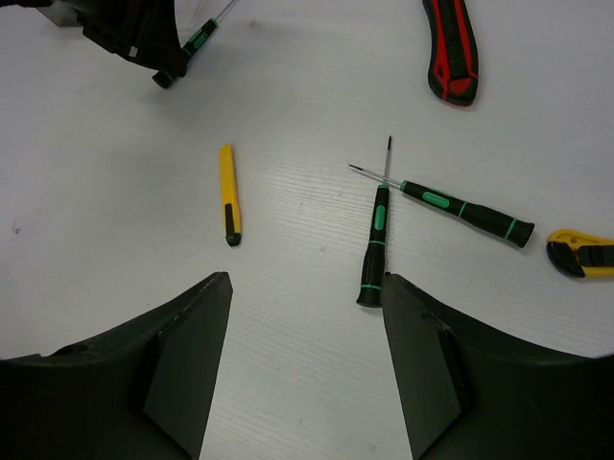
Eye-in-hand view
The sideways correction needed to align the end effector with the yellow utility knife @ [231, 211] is 2.6 in left.
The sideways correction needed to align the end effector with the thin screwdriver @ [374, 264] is 2.0 in right.
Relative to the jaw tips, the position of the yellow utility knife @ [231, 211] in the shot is higher.
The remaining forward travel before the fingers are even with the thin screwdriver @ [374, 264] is 3.2 in.
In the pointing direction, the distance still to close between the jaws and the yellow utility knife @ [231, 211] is 5.9 in.
